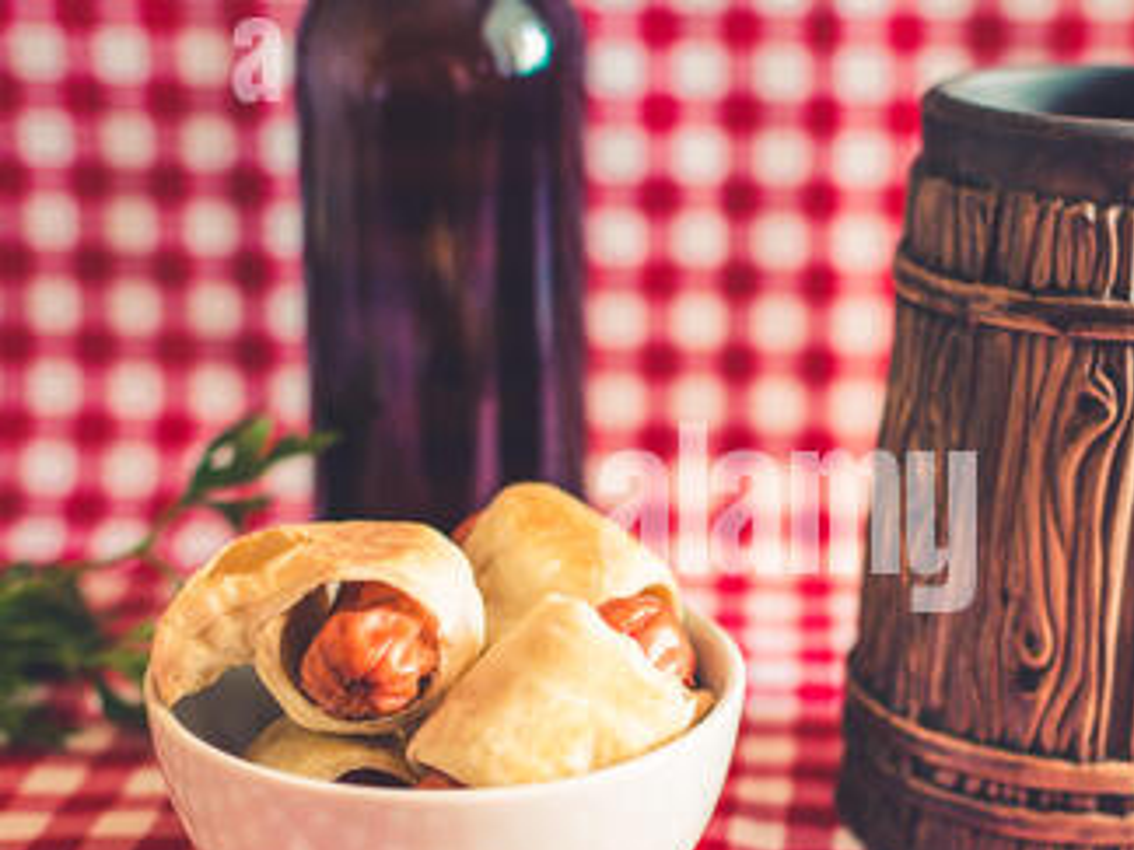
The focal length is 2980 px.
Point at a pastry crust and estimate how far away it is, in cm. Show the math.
Location: (299, 596)
Opposite edges: (155, 634), (474, 585)
Apparent span = √((474 − 155)² + (634 − 585)²) = 323 px
Physical span ≈ 6.2 cm
Depth = focal length × physical span ÷ apparent span = 2980 × 6.2 ÷ 323 = 57.2 cm
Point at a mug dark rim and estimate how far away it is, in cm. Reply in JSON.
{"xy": [1132, 127], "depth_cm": 58.5}
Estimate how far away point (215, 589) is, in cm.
57.5
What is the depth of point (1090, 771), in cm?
61.9
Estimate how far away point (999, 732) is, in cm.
62.4
